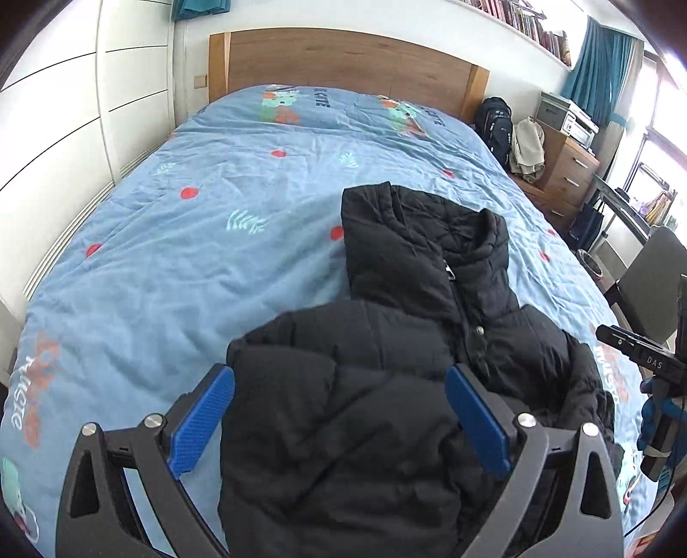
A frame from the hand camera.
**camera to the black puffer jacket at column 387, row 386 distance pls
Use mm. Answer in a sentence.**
Looking through the camera, the black puffer jacket at column 387, row 386 is about 203 millimetres away.

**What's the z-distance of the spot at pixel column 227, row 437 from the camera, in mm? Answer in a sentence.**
The image puts the spot at pixel column 227, row 437 at a depth of 181 millimetres.

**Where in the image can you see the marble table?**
I can't spot any marble table.

